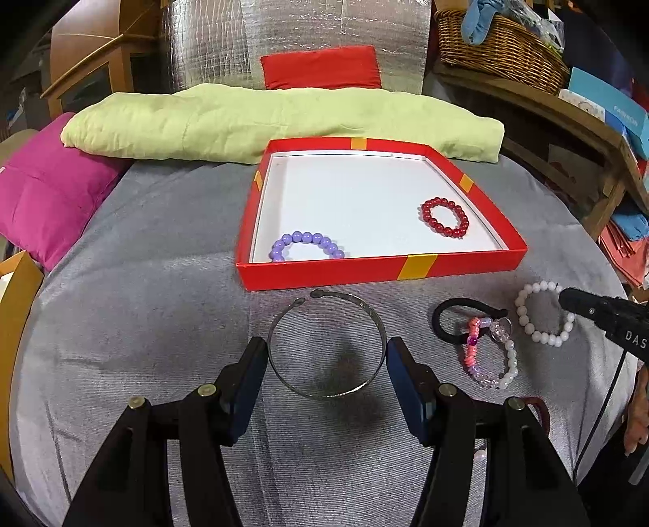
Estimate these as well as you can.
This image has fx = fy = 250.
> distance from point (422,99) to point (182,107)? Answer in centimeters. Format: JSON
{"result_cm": 46.9}
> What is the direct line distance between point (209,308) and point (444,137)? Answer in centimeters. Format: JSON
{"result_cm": 46.5}
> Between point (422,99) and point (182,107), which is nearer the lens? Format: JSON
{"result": "point (182,107)"}
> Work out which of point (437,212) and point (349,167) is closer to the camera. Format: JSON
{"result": "point (437,212)"}
